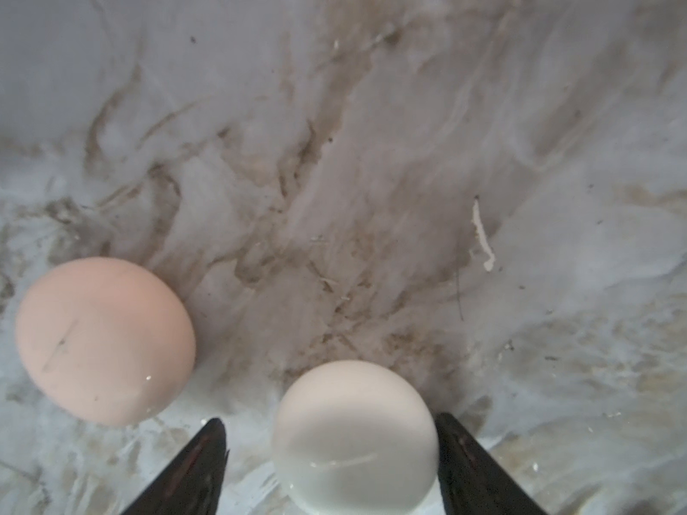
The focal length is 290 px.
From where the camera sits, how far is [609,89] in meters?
0.071

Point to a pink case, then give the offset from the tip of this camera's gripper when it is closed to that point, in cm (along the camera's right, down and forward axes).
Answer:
(104,339), offset (-5.8, -3.5, -1.8)

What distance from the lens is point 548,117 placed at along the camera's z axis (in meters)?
0.073

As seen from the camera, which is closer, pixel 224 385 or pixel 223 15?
pixel 223 15

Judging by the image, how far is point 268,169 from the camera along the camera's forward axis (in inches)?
3.13

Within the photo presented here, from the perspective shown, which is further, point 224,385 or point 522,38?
point 224,385

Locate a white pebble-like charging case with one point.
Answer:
(354, 445)

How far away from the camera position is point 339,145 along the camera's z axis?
0.077 m

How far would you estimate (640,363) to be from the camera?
86 millimetres

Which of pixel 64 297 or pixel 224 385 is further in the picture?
pixel 224 385

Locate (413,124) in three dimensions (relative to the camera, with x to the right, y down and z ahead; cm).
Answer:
(1.7, -3.1, 7.5)

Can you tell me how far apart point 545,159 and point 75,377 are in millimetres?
136

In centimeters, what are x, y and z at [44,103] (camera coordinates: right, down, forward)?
(-8.4, -4.1, 7.9)

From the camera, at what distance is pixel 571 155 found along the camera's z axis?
0.245ft

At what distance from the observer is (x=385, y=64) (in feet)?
0.237

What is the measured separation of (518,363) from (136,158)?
0.125m

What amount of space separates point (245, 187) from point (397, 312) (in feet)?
0.182

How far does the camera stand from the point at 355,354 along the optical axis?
0.091 meters

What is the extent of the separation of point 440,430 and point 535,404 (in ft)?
0.100
